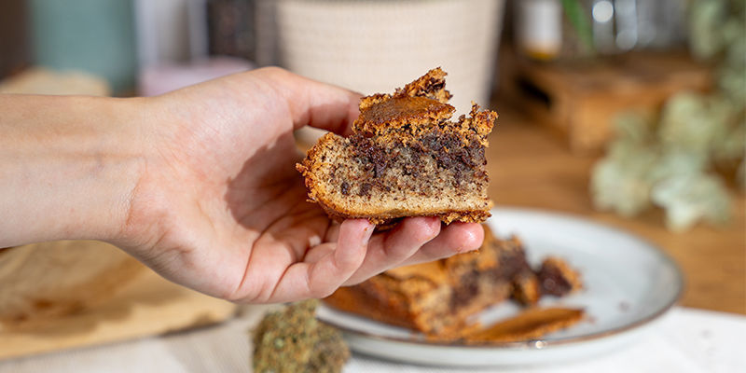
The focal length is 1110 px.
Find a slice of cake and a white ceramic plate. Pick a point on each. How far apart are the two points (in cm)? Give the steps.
Slice of cake: at (451, 289), depth: about 60.7 cm
White ceramic plate: at (603, 298), depth: about 62.9 cm
Gap across the image: about 8.8 cm
Depth gap = 62.9 - 60.7 = 2.2 cm
Distance = sqrt(gap across the image^2 + depth gap^2) = sqrt(8.8^2 + 2.2^2) = 9.1 cm
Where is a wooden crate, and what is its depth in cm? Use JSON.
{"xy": [598, 91], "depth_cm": 90.6}
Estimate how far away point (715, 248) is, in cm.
72.6
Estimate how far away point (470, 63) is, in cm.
89.1
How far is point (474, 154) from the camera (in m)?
0.479
